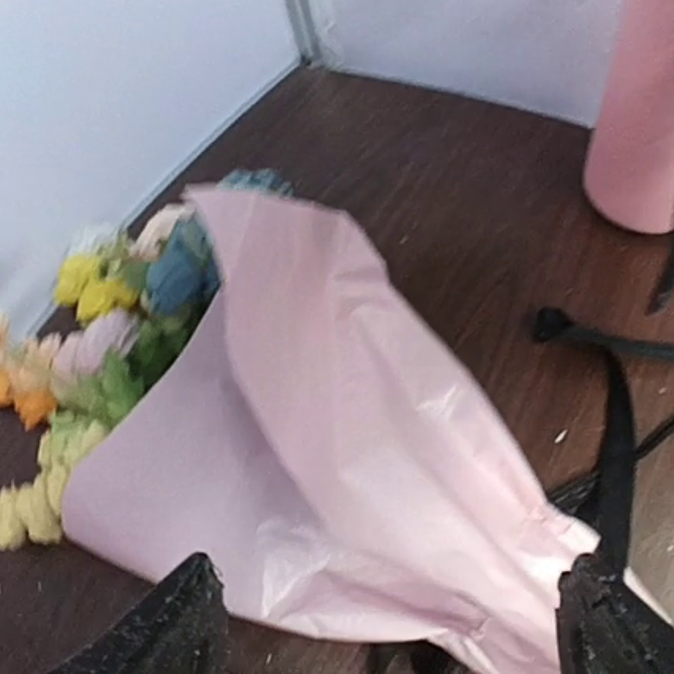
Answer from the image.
If this photo were rotated 90 degrees counterclockwise, would the vase end up nearer the top or bottom?
Answer:
top
Relative to the vase, does the gripper go away from or toward it when sliding slightly left in the camera's view?
Answer:
away from
